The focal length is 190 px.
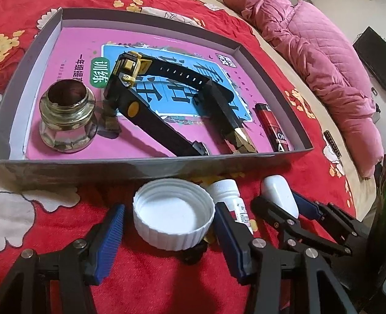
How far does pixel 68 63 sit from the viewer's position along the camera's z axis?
135 mm

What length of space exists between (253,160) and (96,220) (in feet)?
0.401

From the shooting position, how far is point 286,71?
0.544 meters

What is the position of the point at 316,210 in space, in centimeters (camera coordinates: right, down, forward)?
(13.9, 5.7, 17.0)

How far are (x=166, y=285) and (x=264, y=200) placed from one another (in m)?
0.113

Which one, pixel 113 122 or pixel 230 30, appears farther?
pixel 230 30

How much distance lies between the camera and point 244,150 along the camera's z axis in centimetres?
15.4

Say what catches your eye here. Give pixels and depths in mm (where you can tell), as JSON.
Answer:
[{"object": "glass jar", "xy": [68, 116]}, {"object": "white ribbed cap", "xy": [174, 216], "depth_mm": 113}]

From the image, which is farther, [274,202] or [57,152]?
[274,202]

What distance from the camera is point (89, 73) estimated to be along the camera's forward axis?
14.0cm

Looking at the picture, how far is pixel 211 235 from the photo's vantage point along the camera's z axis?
127 mm

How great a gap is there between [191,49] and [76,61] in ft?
0.561

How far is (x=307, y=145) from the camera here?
8.36 inches

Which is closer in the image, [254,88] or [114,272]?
[114,272]

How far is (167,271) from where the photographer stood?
0.101m

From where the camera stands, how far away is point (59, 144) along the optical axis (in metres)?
0.094

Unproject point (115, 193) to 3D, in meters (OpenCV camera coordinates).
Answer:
(-0.050, 0.024, 0.113)

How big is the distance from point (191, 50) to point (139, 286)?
0.282 metres
